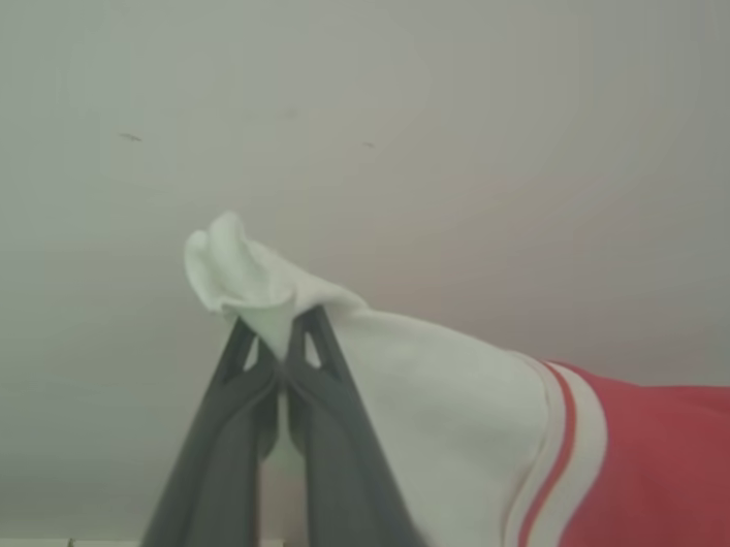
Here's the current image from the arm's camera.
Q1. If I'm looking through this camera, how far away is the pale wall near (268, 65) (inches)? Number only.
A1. 9.3

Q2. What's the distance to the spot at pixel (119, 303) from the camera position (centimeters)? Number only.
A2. 29.0

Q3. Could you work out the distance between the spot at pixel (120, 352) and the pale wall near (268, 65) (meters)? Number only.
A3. 0.200

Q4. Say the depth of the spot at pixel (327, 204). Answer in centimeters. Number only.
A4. 27.8

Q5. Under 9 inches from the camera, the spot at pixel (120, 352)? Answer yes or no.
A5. no

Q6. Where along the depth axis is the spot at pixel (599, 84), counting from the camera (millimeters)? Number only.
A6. 269

